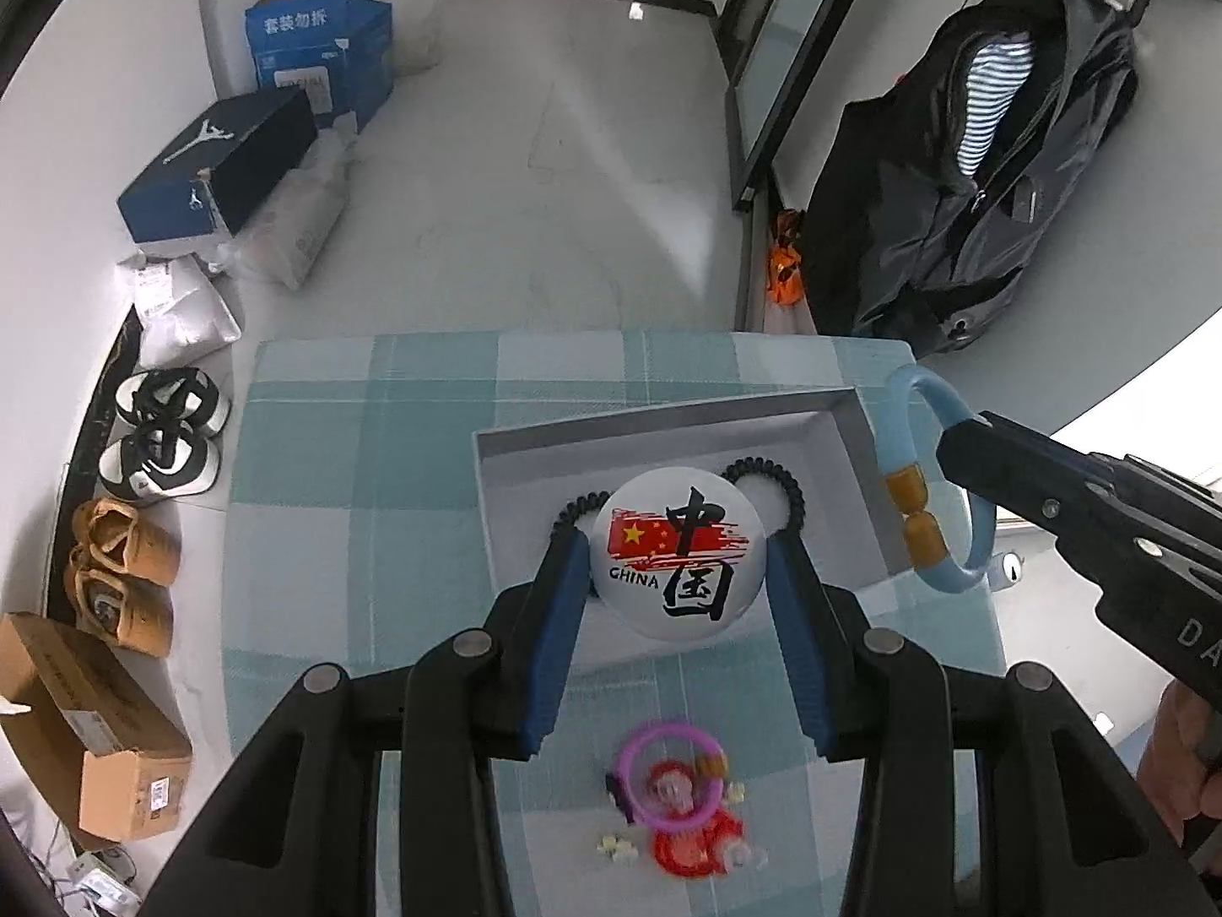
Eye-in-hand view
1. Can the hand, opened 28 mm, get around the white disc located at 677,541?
no
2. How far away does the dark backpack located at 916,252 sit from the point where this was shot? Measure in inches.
approx. 16.7 in
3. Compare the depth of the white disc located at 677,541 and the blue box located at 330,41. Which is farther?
the blue box
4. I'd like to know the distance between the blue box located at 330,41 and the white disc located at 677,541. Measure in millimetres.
approx. 1234 mm
